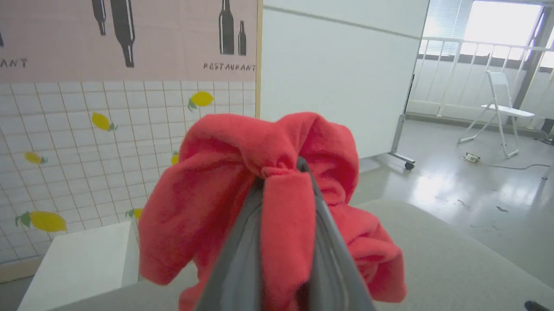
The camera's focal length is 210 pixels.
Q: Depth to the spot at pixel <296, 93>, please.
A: 110.5 cm
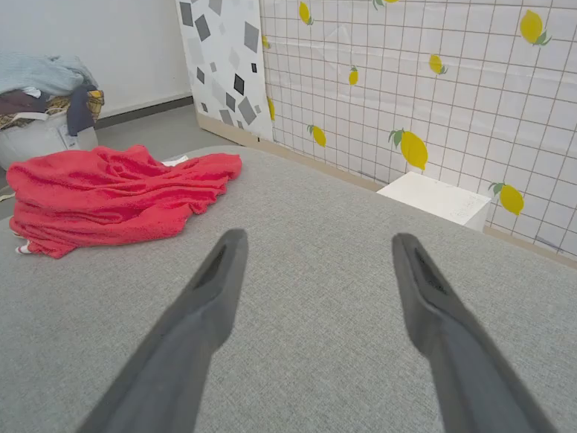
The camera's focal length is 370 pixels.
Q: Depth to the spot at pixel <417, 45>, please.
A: 81.9 cm
